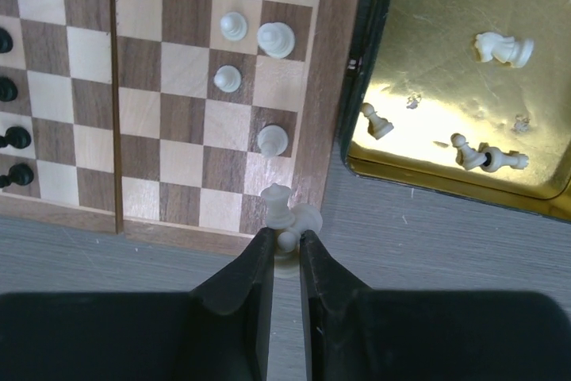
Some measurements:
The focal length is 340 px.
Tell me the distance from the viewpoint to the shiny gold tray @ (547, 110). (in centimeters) The camera is 23.0 cm from the shiny gold tray @ (547, 110).
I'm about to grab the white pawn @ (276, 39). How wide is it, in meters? 0.022 m wide.
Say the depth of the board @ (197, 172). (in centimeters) Maybe 23.8 cm.
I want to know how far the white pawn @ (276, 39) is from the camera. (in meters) About 0.197 m.
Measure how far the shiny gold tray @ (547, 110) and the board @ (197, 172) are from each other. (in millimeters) It comes to 243 mm.
